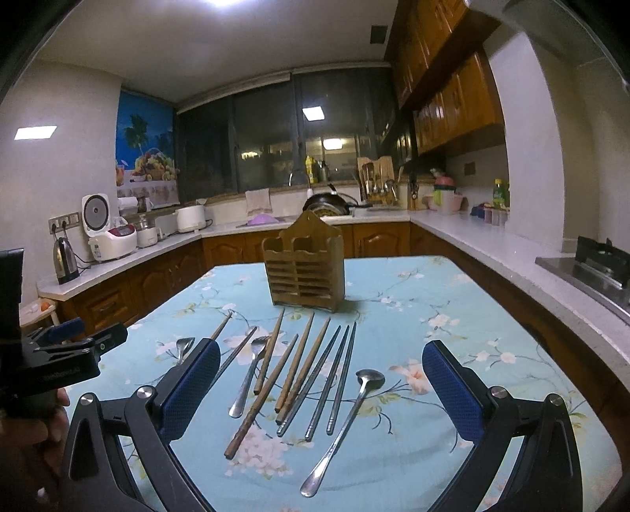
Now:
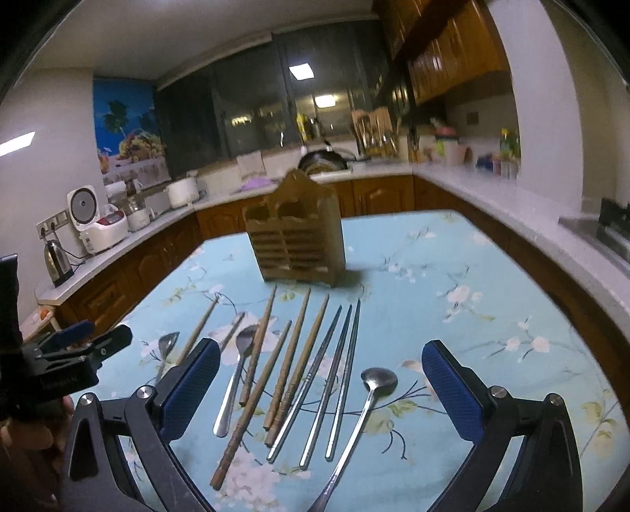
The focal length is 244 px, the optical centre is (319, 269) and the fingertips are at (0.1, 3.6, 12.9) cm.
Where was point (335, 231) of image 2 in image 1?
[339, 266]
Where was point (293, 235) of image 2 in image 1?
[304, 266]
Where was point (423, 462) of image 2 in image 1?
[406, 436]
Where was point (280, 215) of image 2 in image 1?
[294, 248]
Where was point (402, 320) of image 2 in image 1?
[390, 337]
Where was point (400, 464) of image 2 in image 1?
[387, 437]
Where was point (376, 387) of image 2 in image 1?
[367, 382]
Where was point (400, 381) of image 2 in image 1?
[387, 379]
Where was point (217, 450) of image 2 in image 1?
[232, 428]
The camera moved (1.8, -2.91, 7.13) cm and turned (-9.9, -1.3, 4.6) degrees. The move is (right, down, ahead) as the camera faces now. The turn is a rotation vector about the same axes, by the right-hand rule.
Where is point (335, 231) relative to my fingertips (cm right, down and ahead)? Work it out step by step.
Match in image 1: (339, 266)
Lens distortion: too large to triangulate
Depth by eye ≈ 36.7 cm
Right of the camera = (x − centre x) × depth / focal length = (335 − 319) × 36.7 / 244 = 2.4 cm
Down from the camera = (y − centre y) × depth / focal length = (231 − 269) × 36.7 / 244 = -5.7 cm
From the fingertips = (right, down, depth) − fingertips = (2.4, -5.7, 36.7) − (0.1, 3.6, 12.9) = (2.3, -9.3, 23.8) cm
Between the fingers? no
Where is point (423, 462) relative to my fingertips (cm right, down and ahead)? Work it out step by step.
Match in image 1: (406, 436)
Lens distortion: too large to triangulate
Depth by eye ≈ 12.7 cm
Right of the camera ≈ 7.9 cm
Down from the camera ≈ 14.6 cm
From the fingertips = (right, down, depth) − fingertips = (7.9, 14.6, 12.7) − (0.1, 3.6, 12.9) = (7.8, 11.0, -0.2) cm
Between the fingers? no
